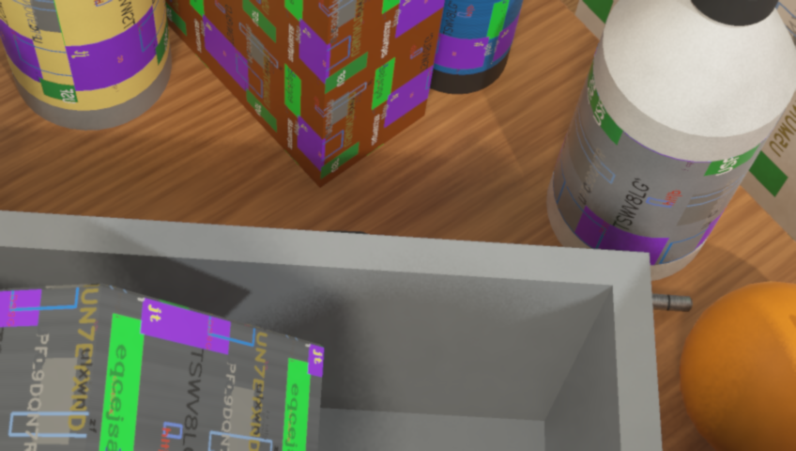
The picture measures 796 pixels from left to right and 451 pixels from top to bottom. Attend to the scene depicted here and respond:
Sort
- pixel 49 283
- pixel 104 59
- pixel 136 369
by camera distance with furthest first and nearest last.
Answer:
pixel 104 59
pixel 49 283
pixel 136 369

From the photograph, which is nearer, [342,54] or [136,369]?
[136,369]

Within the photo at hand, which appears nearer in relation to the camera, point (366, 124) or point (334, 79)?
point (334, 79)

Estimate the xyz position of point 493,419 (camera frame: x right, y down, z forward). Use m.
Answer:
(0.036, 0.073, 0.495)

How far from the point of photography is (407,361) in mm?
450

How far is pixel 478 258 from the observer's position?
1.293 feet

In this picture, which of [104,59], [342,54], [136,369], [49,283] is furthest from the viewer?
[104,59]

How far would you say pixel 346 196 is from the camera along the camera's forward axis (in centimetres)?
53.9

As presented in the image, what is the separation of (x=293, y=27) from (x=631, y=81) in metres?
0.120

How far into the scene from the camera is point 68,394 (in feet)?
0.900

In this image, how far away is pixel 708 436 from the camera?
0.473 meters

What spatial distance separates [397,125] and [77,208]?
0.439ft

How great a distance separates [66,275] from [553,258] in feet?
0.483

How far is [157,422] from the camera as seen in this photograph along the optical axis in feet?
0.950

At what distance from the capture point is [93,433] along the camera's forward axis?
271 millimetres

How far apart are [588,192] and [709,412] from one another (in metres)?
0.092

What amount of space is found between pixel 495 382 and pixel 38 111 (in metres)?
0.222

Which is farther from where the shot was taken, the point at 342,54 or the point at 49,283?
the point at 342,54

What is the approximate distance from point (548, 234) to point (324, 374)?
4.91 inches

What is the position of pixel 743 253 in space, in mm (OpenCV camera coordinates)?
(142, 11, 541)

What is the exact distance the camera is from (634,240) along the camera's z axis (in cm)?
50.0

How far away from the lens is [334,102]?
49.0 cm

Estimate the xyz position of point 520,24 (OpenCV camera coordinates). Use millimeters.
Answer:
(54, -89, 587)
